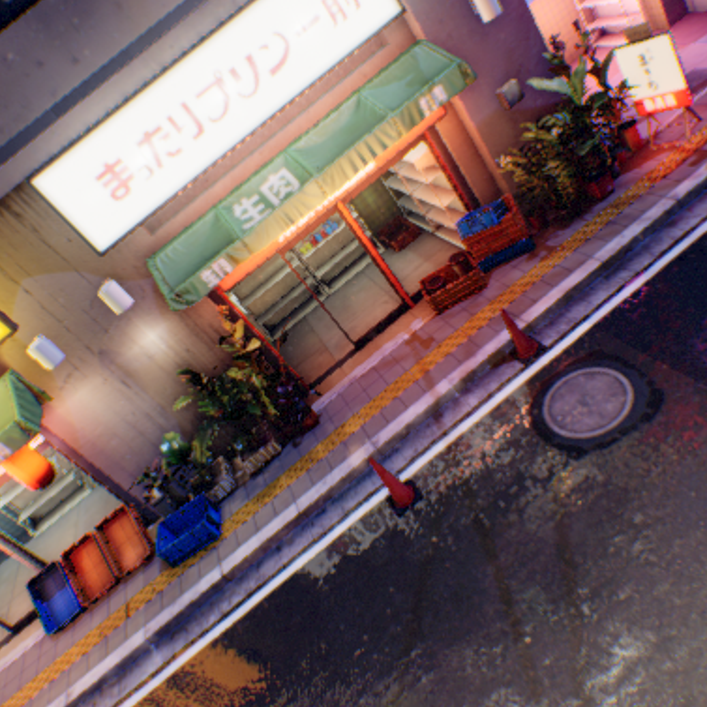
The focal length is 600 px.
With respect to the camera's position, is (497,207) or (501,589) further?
(497,207)

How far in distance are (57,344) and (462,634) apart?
6.58 meters

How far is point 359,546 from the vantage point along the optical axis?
307 inches

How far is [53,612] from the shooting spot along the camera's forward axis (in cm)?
989

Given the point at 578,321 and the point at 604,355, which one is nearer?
the point at 604,355

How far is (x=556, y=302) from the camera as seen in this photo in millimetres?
8550

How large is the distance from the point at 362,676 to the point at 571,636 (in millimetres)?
2222

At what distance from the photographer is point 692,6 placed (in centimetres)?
1197

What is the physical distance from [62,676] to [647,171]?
1161cm

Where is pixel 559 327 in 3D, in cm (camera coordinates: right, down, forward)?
(284, -40, 842)

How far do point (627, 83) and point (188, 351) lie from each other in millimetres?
8059

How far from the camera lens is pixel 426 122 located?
9031mm

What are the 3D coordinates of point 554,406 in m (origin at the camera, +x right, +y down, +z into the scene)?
(2.45, 0.61, 7.57)

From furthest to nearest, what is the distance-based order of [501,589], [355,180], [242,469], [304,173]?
[242,469] → [355,180] → [304,173] → [501,589]

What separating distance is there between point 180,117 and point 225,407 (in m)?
4.38

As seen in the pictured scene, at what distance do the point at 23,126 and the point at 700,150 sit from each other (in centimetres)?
948

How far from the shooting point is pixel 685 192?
853 centimetres

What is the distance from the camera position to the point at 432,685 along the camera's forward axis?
6.13m

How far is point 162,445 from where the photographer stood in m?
9.39

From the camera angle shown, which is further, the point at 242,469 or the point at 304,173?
the point at 242,469

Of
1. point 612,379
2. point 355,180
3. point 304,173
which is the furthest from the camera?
point 355,180

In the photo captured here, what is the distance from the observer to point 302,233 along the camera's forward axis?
30.6 feet

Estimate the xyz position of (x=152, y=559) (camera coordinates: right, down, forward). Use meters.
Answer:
(-3.20, 3.23, 9.72)
